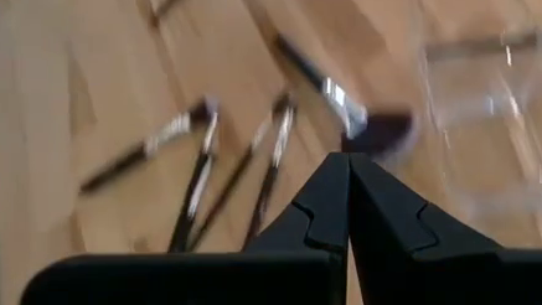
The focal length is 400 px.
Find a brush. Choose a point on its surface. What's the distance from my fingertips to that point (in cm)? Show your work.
Where the fingertips would meet: at (353, 167), depth ≈ 10.9 cm
Brush: at (202, 110), depth ≈ 35.2 cm
Ahead = object depth - fingertip depth = 35.2 - 10.9 = 24.3 cm
Right of the fingertips ≈ -10.8 cm
Down from the fingertips ≈ -0.8 cm
Total distance = sqrt(ahead^2 + right^2 + down^2) = sqrt(24.3^2 + (-10.8)^2 + (-0.8)^2) = 26.6 cm
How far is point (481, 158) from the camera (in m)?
0.27
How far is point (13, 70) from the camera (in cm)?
45.6
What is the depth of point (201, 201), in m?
0.32
